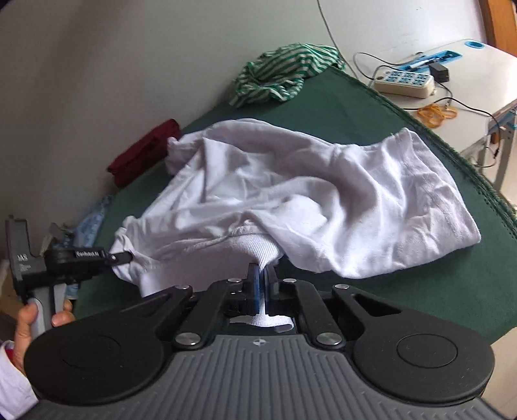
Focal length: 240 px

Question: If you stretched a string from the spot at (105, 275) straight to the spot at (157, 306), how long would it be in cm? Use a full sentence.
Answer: A string stretched from the spot at (105, 275) to the spot at (157, 306) would measure 46.1 cm.

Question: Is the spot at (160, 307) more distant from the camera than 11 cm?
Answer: no

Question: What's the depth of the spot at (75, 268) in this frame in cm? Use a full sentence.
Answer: The picture puts the spot at (75, 268) at a depth of 21.3 cm.

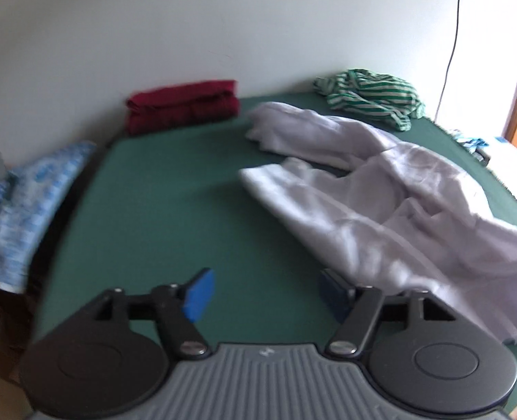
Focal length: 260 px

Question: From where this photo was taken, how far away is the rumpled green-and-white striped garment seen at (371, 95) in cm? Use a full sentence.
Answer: Seen from the camera, the rumpled green-and-white striped garment seen at (371, 95) lies at a depth of 54.4 cm.

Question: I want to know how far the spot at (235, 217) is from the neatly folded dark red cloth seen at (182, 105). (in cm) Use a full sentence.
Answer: The Euclidean distance from the spot at (235, 217) to the neatly folded dark red cloth seen at (182, 105) measures 33.1 cm.

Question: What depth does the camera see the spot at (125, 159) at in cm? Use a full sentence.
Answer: The distance from the camera to the spot at (125, 159) is 44.7 cm.

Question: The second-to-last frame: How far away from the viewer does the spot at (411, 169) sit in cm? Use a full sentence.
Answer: Measured from the camera, the spot at (411, 169) is 18.5 cm away.

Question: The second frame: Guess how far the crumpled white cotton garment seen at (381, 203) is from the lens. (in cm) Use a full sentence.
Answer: The camera sees the crumpled white cotton garment seen at (381, 203) at a depth of 29.0 cm.

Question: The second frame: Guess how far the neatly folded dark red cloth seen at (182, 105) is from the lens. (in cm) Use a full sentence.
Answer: Along the camera's viewing axis, the neatly folded dark red cloth seen at (182, 105) is 50.2 cm out.

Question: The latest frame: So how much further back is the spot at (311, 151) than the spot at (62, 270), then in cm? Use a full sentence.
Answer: The difference in camera distance, the spot at (311, 151) minus the spot at (62, 270), is 14.4 cm.

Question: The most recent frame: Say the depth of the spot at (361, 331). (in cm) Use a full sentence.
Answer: The camera is separated from the spot at (361, 331) by 6.6 cm.

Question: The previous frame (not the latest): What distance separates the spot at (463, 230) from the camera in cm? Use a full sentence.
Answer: Seen from the camera, the spot at (463, 230) lies at a depth of 13.4 cm.

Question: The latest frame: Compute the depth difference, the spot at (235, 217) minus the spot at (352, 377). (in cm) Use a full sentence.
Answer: Along the optical axis, the spot at (235, 217) lies beyond the spot at (352, 377) by 26.5 cm.

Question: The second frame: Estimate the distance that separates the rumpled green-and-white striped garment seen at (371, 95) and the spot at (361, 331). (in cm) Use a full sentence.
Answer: The actual distance between the rumpled green-and-white striped garment seen at (371, 95) and the spot at (361, 331) is close to 62.9 cm.

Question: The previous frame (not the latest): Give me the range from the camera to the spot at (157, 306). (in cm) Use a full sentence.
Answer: The spot at (157, 306) sits 7.5 cm from the camera.

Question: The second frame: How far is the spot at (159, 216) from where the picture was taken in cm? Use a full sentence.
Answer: The z-distance from the camera to the spot at (159, 216) is 32.3 cm.

